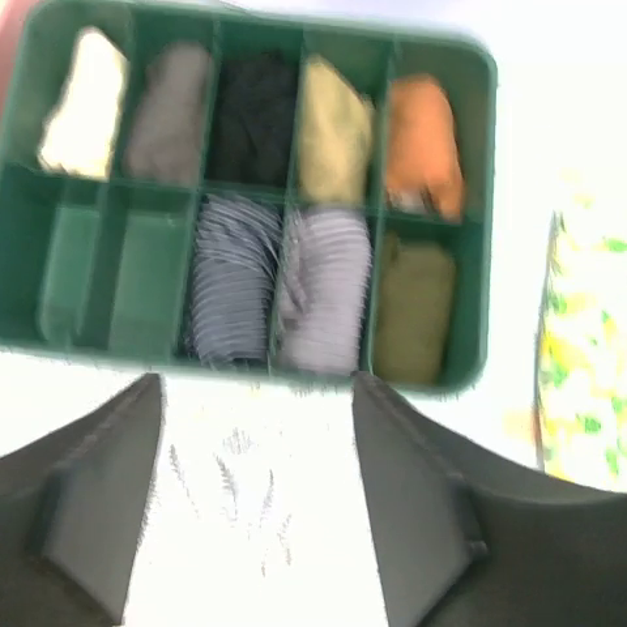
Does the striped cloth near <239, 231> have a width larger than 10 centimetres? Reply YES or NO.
NO
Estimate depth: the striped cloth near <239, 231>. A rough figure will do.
Roughly 33 centimetres.
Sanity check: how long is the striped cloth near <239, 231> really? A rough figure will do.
11 centimetres end to end.
